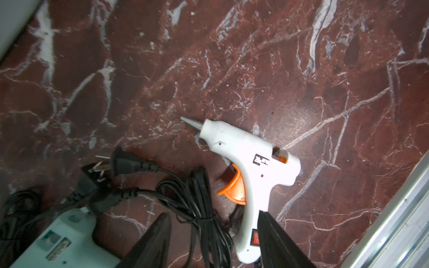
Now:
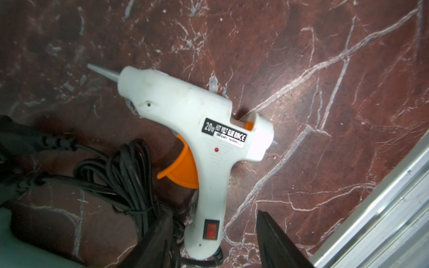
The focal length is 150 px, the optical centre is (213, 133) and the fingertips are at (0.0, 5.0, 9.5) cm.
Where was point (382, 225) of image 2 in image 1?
[392, 248]
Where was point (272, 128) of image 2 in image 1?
[299, 162]
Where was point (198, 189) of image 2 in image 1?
[245, 205]
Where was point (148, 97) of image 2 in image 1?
[219, 139]
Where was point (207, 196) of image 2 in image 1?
[254, 210]
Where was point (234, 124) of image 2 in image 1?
[274, 159]
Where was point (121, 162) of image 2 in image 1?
[195, 182]
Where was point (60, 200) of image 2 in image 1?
[133, 211]
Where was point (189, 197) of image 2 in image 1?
[233, 213]
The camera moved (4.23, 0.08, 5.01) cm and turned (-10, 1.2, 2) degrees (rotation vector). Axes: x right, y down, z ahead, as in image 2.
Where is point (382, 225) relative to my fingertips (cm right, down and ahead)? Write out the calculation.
Match in image 1: (392, 248)
Lens distortion: small, but non-square pixels can throw off triangulation
Depth by eye ≈ 14.5 cm
Right of the camera ≈ 16.3 cm
Down from the camera ≈ 8.4 cm
Offset = (right, down, depth) − fingertips = (16.3, 8.4, 14.5) − (0.0, 5.0, 9.5) = (16.3, 3.4, 5.0) cm
Would closing now pinch that exact spot? no
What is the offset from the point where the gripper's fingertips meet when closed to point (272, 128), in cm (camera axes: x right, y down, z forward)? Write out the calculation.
Match in image 1: (299, 162)
Lens distortion: small
Without the rotation = (299, 162) rotated by (10, -1.2, -2) degrees = (294, 132)
Shift in x = 294 − 272 = 22 px
Pixels from centre = 294 − 213 = 81 px
Depth = (focal length × move right − pixels from centre × move ahead) ÷ shift = (150 × 4.23 − 81 × 5.01) ÷ 22 = (634.5 − 405.81) ÷ 22 = 228.69 ÷ 22 = 10.4 cm
Right of the camera = (x − centre x) × depth ÷ focal length = (272 − 213) × 10.4 ÷ 150 = 4.1 cm
Down from the camera = (y − centre y) × depth ÷ focal length = (128 − 133) × 10.4 ÷ 150 = -0.3 cm
Offset = (right, down, depth) − fingertips = (4.1, -0.3, 10.4) − (0.0, 5.0, 9.5) = (4.1, -5.3, 0.9) cm
Would closing now pinch that exact spot? no
